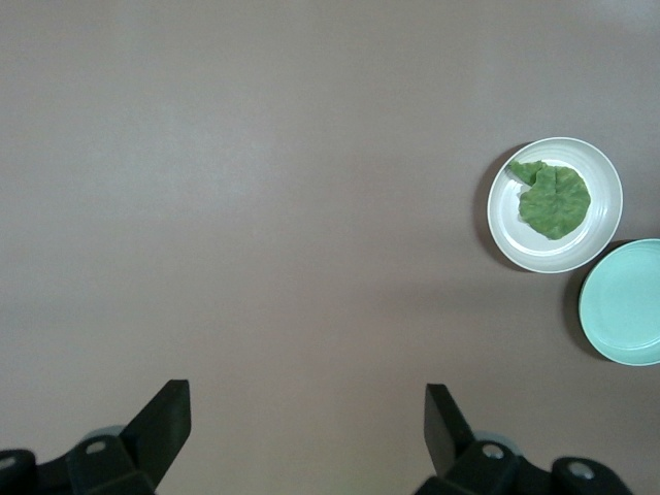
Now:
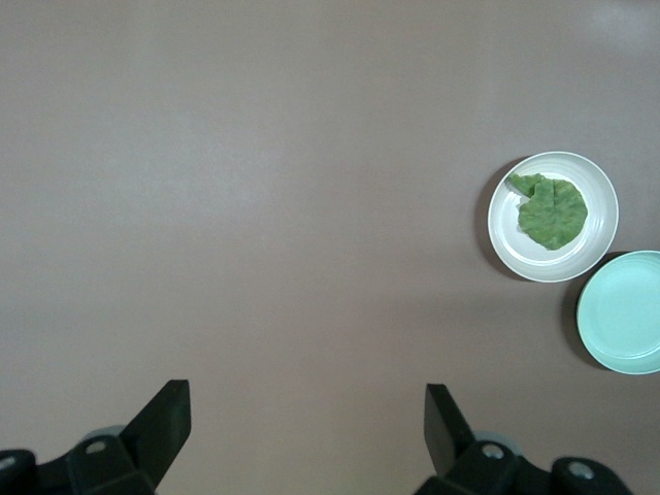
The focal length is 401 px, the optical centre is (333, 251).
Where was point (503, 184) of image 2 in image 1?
[503, 171]
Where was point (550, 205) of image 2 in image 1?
[551, 193]
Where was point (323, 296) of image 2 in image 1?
[318, 290]
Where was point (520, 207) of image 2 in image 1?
[520, 196]
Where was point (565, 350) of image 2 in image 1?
[567, 341]
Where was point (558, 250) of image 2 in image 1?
[560, 239]
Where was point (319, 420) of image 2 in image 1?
[316, 416]
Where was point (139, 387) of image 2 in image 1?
[132, 385]
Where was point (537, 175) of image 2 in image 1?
[539, 162]
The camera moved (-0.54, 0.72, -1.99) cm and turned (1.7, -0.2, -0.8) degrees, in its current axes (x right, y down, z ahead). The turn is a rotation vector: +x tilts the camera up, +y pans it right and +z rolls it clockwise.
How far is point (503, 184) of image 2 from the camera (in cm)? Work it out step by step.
Match in image 1: (503, 171)
Lens distortion: small
Corrected for the turn = (503, 171) rotated by (-1.7, 0.2, 0.8) degrees = (505, 186)
Parallax in x = 505 - 503 = 2 px, too small to triangulate
Estimated depth: about 60.3 cm
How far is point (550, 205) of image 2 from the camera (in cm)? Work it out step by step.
Match in image 1: (551, 193)
Lens distortion: small
Corrected for the turn = (551, 193) rotated by (-1.7, 0.2, 0.8) degrees = (553, 208)
Parallax in x = 553 - 550 = 3 px, too small to triangulate
Estimated depth: about 60.4 cm
